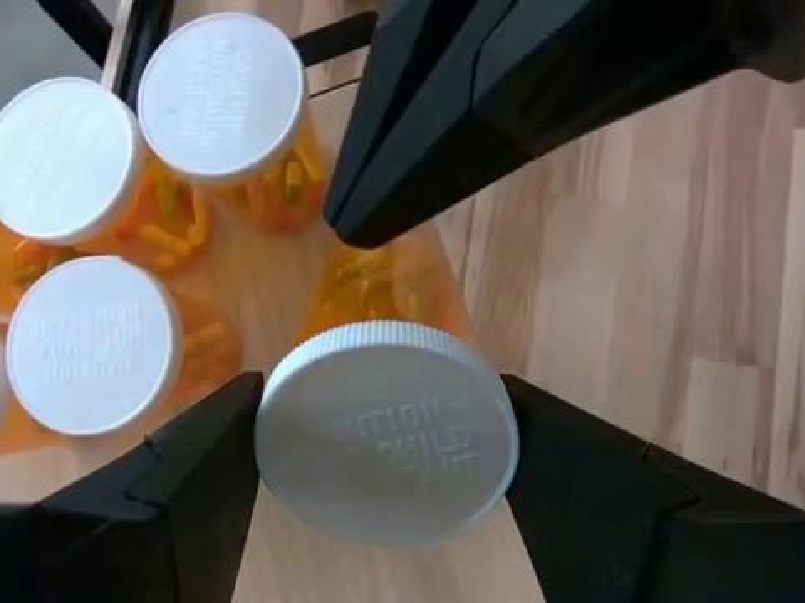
Input: Is the white cap located at (388, 441) more than 3 inches wide?
A) Yes B) No
Output: B)
Input: The pill bottle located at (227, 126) stays put; if you carried the white cap located at (388, 441) there, would you move it right or left across the image?
A) right B) left
Output: B)
Input: On the screen, to get to the white cap located at (388, 441), which vertical direction does the pill bottle need to take?
A) down B) up
Output: A)
